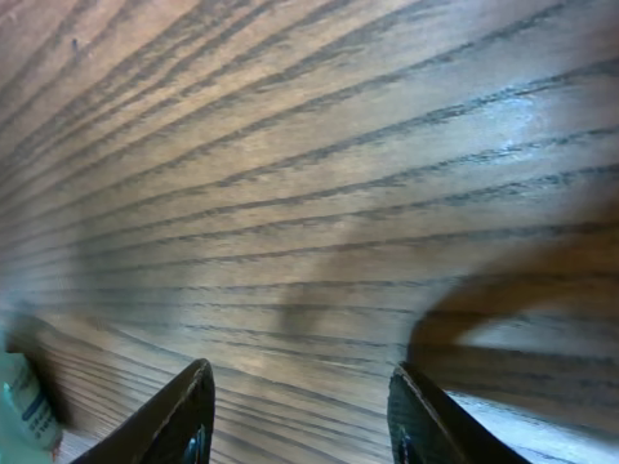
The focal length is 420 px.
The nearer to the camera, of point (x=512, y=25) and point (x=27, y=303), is point (x=512, y=25).
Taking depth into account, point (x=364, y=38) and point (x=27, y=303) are 21.9 centimetres apart.
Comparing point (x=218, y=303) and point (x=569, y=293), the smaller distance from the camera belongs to point (x=569, y=293).
